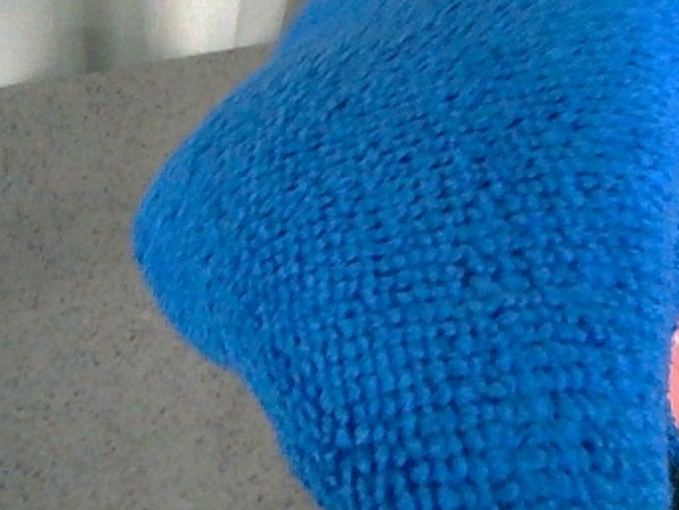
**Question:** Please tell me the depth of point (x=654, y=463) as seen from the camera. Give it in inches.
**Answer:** 2.5 inches from the camera.

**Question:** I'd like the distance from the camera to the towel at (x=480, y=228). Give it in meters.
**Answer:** That's 0.073 meters.

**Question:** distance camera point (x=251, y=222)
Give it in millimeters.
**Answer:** 87 millimeters from the camera.

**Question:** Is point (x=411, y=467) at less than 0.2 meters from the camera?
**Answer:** Yes.

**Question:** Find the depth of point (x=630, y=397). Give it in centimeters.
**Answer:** That's 6.4 centimeters.

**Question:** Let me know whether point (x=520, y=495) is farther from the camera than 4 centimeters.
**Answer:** Yes.

